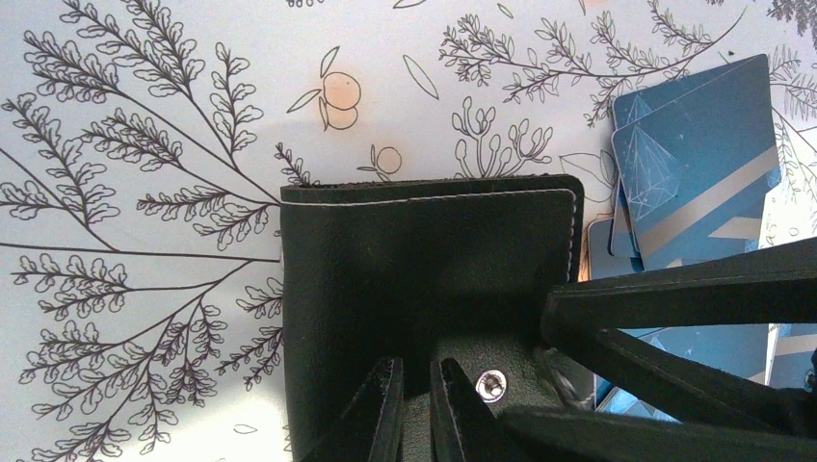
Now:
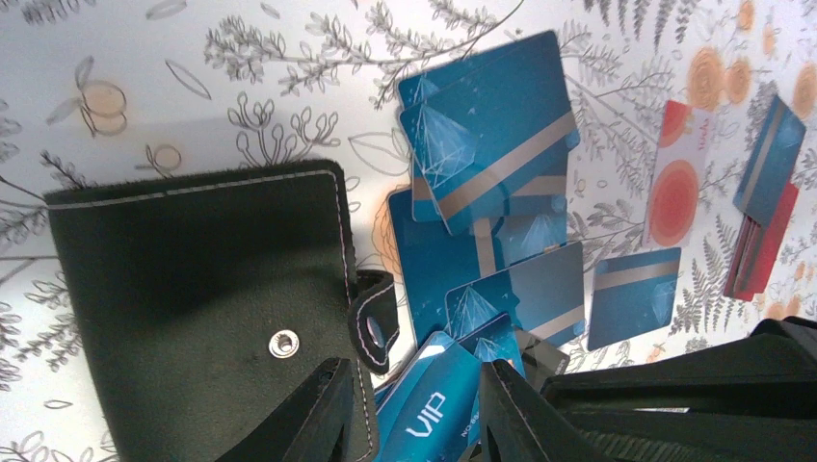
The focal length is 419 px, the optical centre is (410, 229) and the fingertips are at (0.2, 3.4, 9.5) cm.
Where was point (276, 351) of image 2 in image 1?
[482, 394]
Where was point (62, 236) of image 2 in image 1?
[291, 235]
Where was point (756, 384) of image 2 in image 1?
out of view
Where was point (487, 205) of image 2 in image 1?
[684, 245]
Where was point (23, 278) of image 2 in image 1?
[237, 281]
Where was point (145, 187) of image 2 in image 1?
[386, 190]
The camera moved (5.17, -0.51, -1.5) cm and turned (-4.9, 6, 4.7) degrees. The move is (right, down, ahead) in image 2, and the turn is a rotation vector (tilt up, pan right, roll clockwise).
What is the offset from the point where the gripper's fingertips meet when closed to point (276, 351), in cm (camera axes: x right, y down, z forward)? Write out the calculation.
Same point in image 1: (482, 394)
Lens distortion: small
Corrected for the turn = (482, 394) rotated by (4.9, -6, -4.7) degrees = (447, 348)
Parallax in x = 447 - 276 = 171 px
Pixels from centre = 447 - 410 = 37 px
Depth = (focal length * move right - pixels from centre * move ahead) / parallax = (419 * 5.17 - 37 * (-1.5)) / 171 = (2166.23 - (-55.5)) / 171 = 2221.73 / 171 = 13.0 cm
Right of the camera = (x - centre x) * depth / focal length = (276 - 410) * 13.0 / 419 = -4.2 cm
Down from the camera = (y - centre y) * depth / focal length = (351 - 229) * 13.0 / 419 = 3.8 cm
From the fingertips = (right, down, depth) - fingertips = (-4.2, 3.8, 13.0) - (0.2, 3.4, 9.5) = (-4.4, 0.4, 3.5) cm
If I closed now, would that point be between the fingertips? no
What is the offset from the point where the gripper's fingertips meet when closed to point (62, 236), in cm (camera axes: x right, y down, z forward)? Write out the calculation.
Same point in image 1: (291, 235)
Lens distortion: small
Corrected for the turn = (291, 235) rotated by (4.9, -6, -4.7) degrees = (241, 211)
Parallax in x = 241 - 62 = 179 px
Pixels from centre = 241 - 410 = -169 px
Depth = (focal length * move right - pixels from centre * move ahead) / parallax = (419 * 5.17 - (-169) * (-1.5)) / 179 = (2166.23 - 253.5) / 179 = 1912.73 / 179 = 10.7 cm
Right of the camera = (x - centre x) * depth / focal length = (62 - 410) * 10.7 / 419 = -8.9 cm
Down from the camera = (y - centre y) * depth / focal length = (236 - 229) * 10.7 / 419 = 0.2 cm
From the fingertips = (right, down, depth) - fingertips = (-8.9, 0.2, 10.7) - (0.2, 3.4, 9.5) = (-9.1, -3.2, 1.2) cm
If I closed now, would that point be between the fingertips? no
